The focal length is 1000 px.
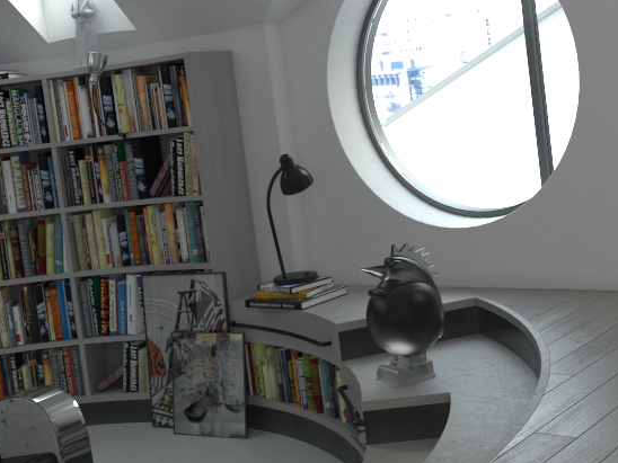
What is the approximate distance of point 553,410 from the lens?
298 centimetres

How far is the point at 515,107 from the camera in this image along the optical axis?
2442 centimetres

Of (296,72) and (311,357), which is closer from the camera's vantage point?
(311,357)

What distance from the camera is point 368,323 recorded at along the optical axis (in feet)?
13.4

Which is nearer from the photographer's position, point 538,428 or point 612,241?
point 538,428

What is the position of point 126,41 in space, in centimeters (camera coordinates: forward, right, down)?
(587, -107, -112)

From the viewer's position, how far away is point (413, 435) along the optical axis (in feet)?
12.9

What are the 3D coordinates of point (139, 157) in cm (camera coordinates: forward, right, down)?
(567, -96, -42)

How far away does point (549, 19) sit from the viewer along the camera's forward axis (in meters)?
40.1

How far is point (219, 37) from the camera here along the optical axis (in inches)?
221

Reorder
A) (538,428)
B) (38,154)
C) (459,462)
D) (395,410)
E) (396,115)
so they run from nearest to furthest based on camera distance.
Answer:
(538,428)
(459,462)
(395,410)
(38,154)
(396,115)

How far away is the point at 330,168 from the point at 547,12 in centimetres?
3692

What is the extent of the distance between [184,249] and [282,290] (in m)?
0.83

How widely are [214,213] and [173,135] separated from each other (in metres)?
0.68

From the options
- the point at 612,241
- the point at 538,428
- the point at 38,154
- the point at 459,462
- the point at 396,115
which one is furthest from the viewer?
the point at 396,115

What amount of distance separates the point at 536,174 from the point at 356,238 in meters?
19.8

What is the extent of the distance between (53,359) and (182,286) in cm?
99

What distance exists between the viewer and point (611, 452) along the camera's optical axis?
8.53 feet

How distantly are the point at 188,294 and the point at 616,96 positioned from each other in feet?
8.32

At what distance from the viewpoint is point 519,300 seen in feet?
14.9

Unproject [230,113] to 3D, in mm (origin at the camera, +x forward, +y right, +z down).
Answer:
(5573, -437, -662)

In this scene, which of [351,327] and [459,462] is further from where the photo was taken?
[351,327]

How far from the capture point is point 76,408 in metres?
4.17
